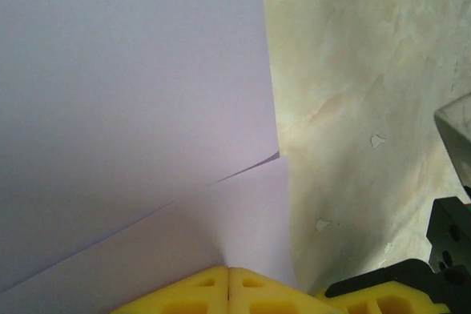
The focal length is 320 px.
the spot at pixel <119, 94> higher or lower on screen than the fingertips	higher
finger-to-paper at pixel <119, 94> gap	6 cm
